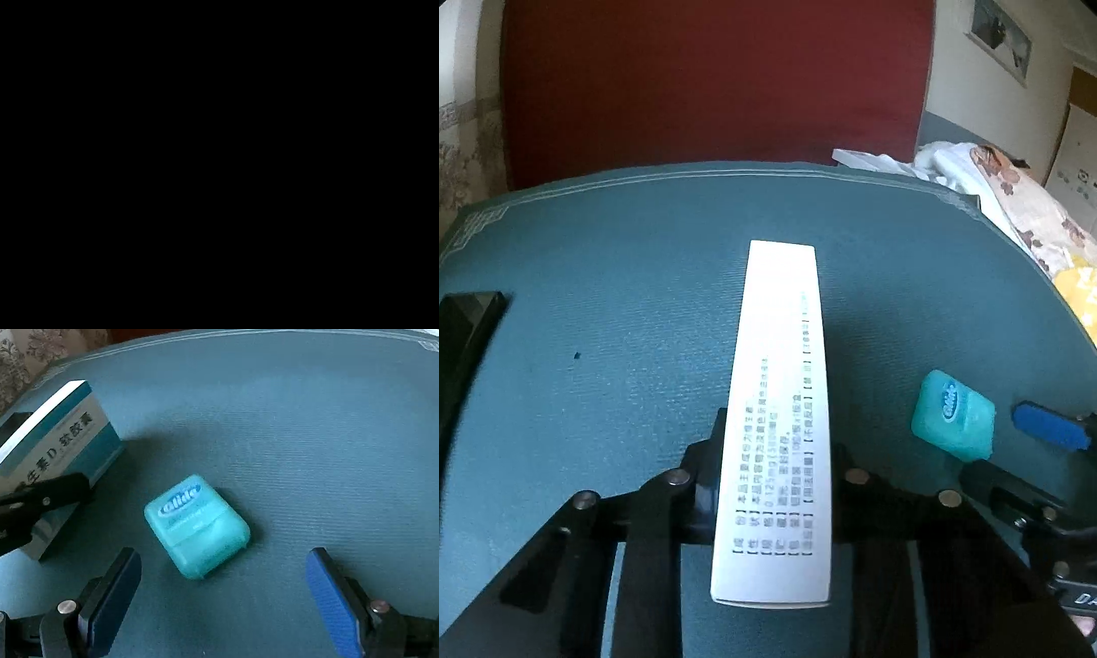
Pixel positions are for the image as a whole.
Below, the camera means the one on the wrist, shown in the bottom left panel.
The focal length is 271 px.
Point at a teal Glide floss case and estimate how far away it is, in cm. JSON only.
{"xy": [197, 526], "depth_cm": 12.1}
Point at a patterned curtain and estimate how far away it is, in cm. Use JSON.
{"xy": [8, 347], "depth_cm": 37.7}
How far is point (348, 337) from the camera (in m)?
0.287
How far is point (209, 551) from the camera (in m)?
0.116
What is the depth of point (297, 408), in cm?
19.6
